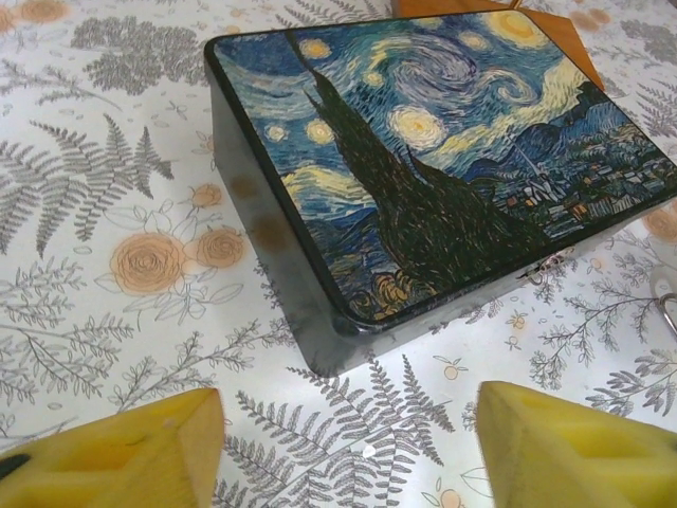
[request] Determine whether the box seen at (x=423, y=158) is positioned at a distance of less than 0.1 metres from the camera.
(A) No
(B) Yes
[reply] (A) No
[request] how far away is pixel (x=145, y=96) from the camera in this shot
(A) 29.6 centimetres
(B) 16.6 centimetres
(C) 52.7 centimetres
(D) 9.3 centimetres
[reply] (A) 29.6 centimetres
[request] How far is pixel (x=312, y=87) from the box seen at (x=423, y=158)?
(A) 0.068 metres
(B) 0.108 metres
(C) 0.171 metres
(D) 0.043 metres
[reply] (A) 0.068 metres
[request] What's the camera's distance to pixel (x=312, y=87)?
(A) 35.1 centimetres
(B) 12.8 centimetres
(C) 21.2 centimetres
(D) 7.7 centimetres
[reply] (C) 21.2 centimetres
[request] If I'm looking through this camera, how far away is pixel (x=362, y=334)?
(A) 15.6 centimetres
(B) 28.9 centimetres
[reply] (A) 15.6 centimetres
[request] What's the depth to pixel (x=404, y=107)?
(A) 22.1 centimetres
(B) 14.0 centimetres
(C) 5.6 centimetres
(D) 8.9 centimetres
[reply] (A) 22.1 centimetres
